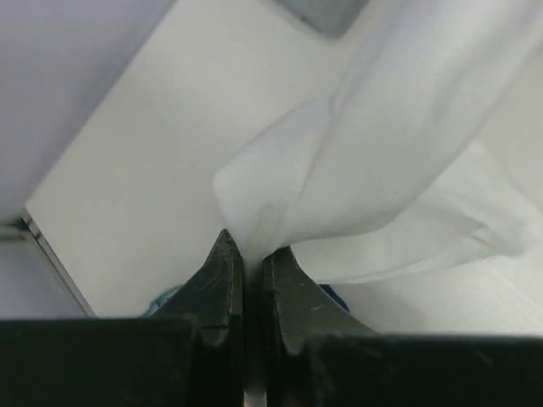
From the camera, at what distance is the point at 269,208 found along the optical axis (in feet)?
0.473

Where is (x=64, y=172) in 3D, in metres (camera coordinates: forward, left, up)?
(0.651, 0.304, 0.046)

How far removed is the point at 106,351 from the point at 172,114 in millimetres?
575

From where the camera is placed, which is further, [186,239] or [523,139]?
[186,239]

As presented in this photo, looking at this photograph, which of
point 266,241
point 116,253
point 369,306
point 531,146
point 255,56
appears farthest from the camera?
point 116,253

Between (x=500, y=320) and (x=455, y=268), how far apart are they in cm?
5.9

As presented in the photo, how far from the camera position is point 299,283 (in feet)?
0.323

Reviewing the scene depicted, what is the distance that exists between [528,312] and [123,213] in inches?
18.76

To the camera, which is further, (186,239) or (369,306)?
(186,239)

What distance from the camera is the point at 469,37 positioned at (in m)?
0.254

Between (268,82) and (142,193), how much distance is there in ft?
0.723

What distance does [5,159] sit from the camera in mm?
604

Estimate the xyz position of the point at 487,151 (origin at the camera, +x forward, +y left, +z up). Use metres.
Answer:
(0.436, -0.206, 0.050)

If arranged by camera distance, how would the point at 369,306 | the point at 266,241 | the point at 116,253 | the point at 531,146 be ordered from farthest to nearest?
1. the point at 116,253
2. the point at 369,306
3. the point at 531,146
4. the point at 266,241

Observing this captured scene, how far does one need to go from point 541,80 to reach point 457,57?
225 millimetres

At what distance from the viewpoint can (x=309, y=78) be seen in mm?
509

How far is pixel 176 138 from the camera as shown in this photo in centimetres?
57.6

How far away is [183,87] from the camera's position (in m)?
0.576

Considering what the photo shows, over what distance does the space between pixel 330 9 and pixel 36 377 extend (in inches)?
19.88

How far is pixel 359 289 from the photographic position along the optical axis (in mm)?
478

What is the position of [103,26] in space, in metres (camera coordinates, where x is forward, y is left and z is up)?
(0.559, 0.214, 0.227)

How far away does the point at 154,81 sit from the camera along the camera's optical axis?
1.954ft
